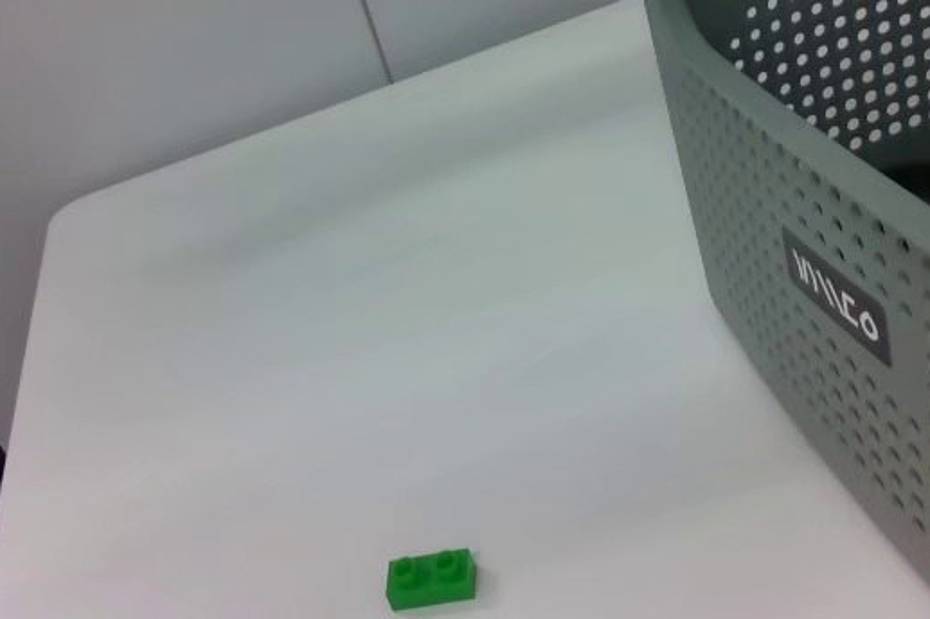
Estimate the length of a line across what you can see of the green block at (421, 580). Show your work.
Physical size ≈ 3.3 cm
Edge pixels: (388, 586), (477, 572)
Size in the image = √((477 - 388)² + (586 - 572)²) = 90 px
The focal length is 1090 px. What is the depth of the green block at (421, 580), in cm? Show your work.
Distance = focal length × physical size / size in the image = 1090 × 3.3 / 90 = 40.0 cm
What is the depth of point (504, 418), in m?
0.469
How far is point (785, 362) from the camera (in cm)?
39.3
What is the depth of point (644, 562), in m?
0.388
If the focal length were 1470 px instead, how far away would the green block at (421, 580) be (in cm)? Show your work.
Distance = focal length × physical size / size in the image = 1470 × 3.3 / 90 = 53.9 cm
